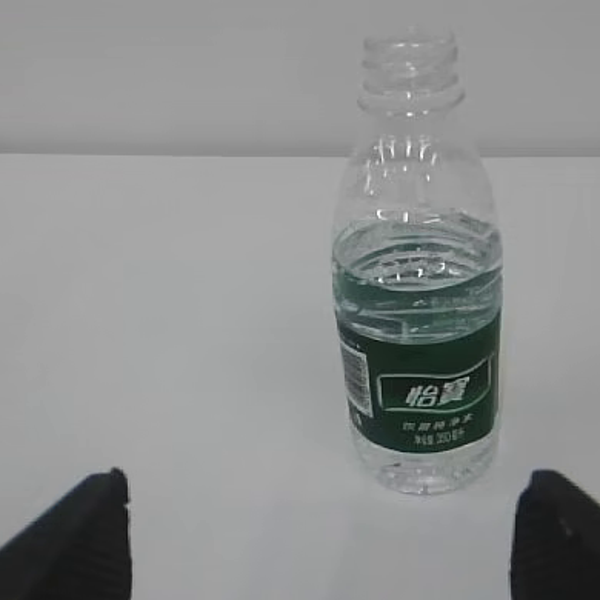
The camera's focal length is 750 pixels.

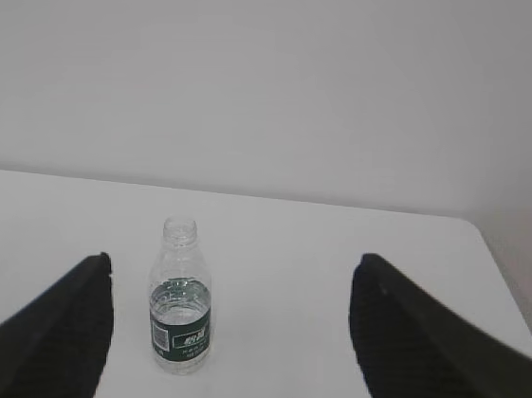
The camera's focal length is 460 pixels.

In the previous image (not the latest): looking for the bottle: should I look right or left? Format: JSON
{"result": "right"}
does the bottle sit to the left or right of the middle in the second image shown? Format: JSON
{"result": "left"}
